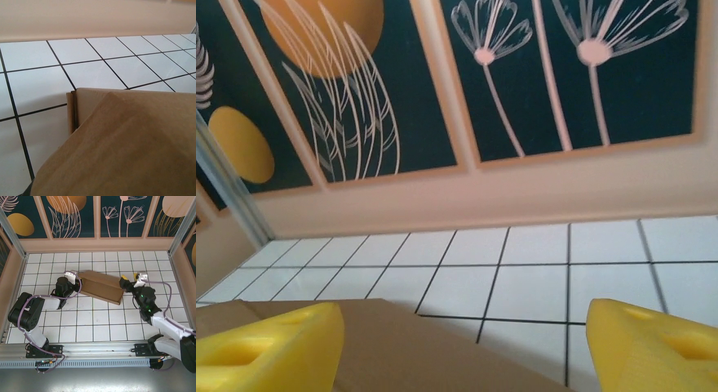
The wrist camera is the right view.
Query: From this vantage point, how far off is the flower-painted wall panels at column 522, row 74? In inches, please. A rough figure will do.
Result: 18 in
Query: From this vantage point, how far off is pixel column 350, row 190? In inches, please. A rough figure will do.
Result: 27 in
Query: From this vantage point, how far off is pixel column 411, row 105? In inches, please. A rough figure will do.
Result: 21 in
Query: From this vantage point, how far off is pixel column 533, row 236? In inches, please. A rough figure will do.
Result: 20 in
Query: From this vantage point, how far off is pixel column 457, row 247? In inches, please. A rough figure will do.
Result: 22 in
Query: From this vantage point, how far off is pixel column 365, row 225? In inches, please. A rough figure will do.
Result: 28 in
